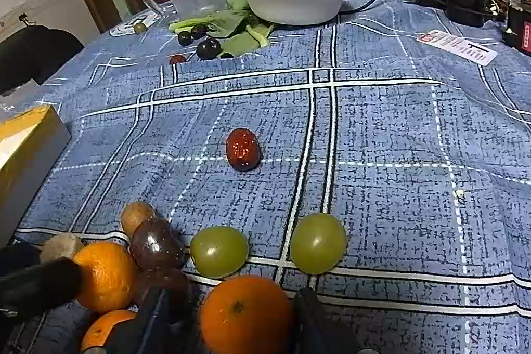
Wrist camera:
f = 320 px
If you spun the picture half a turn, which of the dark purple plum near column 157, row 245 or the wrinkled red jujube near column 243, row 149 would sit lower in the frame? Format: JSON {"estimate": "the wrinkled red jujube"}
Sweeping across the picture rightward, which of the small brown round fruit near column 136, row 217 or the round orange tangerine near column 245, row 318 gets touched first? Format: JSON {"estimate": "the small brown round fruit"}
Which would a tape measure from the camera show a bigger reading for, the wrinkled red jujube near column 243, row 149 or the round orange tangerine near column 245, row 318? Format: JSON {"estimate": "the wrinkled red jujube"}
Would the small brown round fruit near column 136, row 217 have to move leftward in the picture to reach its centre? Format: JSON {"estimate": "no"}
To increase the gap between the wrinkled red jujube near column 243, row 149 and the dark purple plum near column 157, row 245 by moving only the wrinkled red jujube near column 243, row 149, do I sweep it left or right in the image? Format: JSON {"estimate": "right"}
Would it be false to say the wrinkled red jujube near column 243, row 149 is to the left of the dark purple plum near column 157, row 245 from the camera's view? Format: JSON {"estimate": "yes"}
